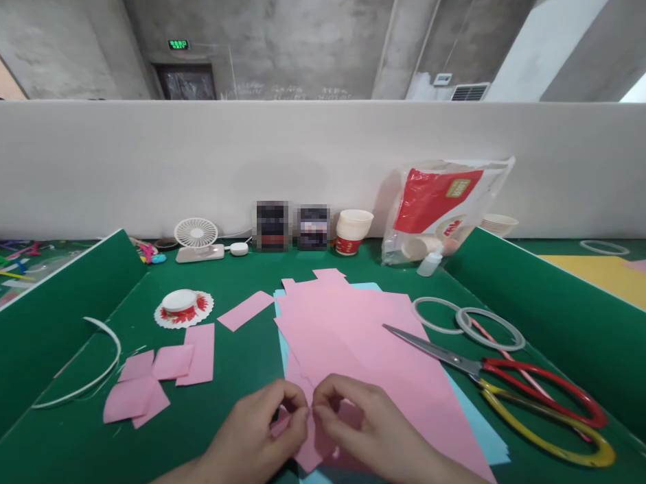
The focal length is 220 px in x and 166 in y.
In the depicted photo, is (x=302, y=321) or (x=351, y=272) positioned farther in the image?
(x=351, y=272)

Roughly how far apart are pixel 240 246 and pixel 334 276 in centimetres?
25.0

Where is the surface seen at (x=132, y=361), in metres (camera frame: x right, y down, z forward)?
(-0.269, 0.226, 0.270)

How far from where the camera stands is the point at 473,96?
4344mm

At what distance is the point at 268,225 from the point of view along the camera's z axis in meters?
0.553

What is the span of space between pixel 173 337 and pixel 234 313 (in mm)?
103

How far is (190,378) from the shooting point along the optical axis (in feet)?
0.855

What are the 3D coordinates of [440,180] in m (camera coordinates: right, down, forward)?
(0.199, -0.143, 0.428)

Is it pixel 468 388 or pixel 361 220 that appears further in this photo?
pixel 361 220

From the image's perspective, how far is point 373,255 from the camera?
0.603m

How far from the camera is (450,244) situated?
23.67 inches

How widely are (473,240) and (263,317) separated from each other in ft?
1.483

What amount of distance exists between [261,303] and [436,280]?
0.386 metres

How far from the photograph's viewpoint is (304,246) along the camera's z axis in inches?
24.20

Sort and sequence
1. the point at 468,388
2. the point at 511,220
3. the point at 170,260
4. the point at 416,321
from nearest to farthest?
1. the point at 468,388
2. the point at 416,321
3. the point at 170,260
4. the point at 511,220

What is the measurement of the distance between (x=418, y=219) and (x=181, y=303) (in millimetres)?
485

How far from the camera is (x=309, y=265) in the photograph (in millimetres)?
529

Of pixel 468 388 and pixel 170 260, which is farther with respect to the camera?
pixel 170 260

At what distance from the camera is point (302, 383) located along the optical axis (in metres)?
0.281

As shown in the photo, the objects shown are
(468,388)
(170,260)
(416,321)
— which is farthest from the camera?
(170,260)

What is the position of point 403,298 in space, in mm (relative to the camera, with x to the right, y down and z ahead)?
(152, 147, 462)

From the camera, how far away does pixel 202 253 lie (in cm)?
50.0

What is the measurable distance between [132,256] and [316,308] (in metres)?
0.397
